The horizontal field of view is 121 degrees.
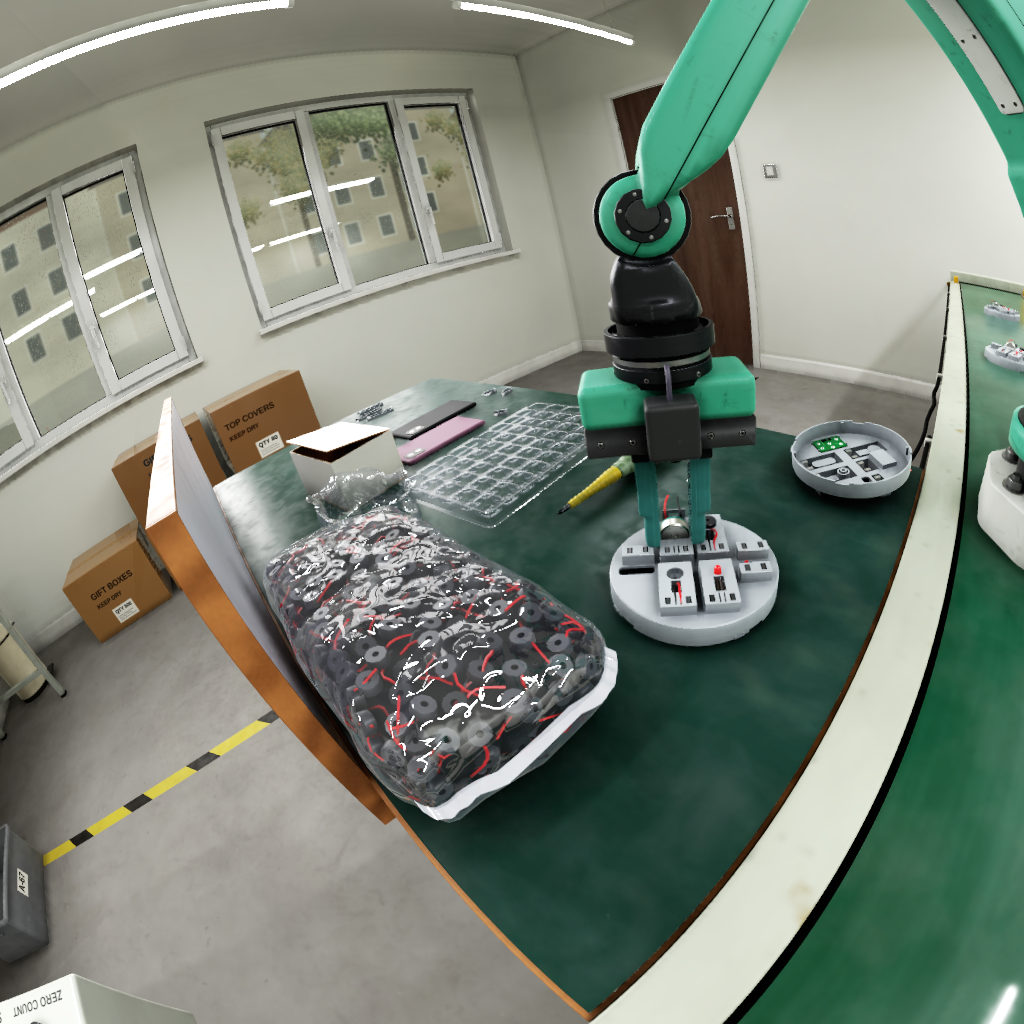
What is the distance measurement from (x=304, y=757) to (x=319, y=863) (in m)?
0.333

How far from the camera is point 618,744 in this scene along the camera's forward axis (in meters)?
0.254

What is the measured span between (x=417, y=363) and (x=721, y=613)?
3094 mm

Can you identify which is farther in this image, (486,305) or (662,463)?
(486,305)

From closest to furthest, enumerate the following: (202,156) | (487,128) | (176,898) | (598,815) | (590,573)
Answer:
1. (598,815)
2. (590,573)
3. (176,898)
4. (202,156)
5. (487,128)

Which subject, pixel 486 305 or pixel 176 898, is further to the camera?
pixel 486 305

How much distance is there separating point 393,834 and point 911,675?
1061 millimetres

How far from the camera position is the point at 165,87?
143.2cm

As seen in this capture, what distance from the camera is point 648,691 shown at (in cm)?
28.1

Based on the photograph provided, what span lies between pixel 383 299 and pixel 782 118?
8.856ft

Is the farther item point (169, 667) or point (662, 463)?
point (169, 667)

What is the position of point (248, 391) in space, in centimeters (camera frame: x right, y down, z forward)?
(-130.6, -59.7, 210.5)

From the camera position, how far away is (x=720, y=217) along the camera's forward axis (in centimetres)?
247.4

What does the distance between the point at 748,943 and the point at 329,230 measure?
3256mm

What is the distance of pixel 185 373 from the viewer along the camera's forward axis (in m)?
2.162

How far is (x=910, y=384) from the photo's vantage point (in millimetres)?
2058

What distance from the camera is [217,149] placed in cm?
184.9

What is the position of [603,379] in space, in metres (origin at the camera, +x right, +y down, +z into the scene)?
(0.058, -0.084, 0.295)

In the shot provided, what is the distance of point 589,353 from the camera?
12.746 ft

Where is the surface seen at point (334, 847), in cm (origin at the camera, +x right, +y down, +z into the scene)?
(-41.1, 77.7, 88.1)

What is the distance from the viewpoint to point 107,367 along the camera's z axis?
1.891 meters

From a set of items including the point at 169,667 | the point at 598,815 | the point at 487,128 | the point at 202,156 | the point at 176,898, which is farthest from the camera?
the point at 487,128

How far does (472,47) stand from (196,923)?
4.735 meters
